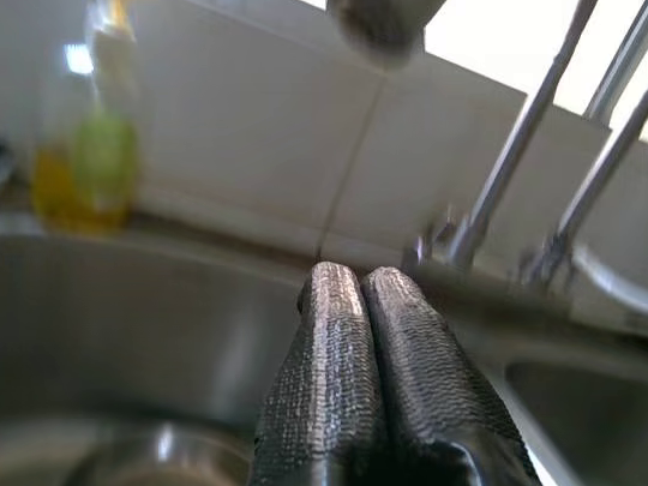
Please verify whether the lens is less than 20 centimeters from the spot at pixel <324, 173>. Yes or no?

no

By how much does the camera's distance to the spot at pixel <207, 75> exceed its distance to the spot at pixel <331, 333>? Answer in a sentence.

Along the optical axis, the spot at pixel <207, 75> is offset behind the spot at pixel <331, 333> by 32.6 centimeters.

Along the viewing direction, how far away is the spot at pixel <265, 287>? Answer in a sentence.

The image puts the spot at pixel <265, 287> at a depth of 41.8 centimeters.

